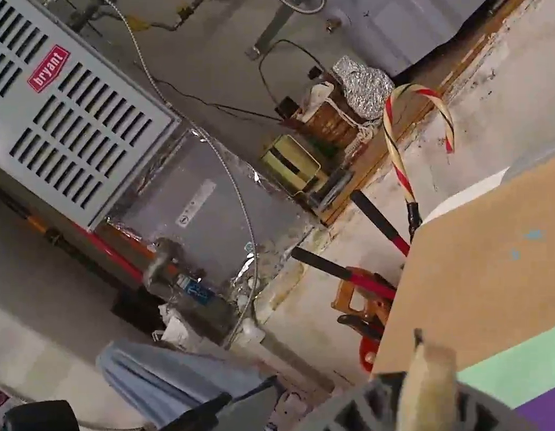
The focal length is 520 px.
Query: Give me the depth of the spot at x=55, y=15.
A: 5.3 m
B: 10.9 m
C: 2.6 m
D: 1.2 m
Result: D
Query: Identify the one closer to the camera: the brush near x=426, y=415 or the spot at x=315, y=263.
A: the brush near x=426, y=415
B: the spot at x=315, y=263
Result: A
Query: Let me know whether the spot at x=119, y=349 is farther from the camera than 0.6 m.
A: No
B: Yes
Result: B
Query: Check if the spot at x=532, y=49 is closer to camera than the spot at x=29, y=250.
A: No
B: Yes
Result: B
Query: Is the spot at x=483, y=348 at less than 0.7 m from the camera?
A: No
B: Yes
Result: B
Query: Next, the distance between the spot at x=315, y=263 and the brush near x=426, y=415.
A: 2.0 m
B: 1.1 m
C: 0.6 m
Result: B
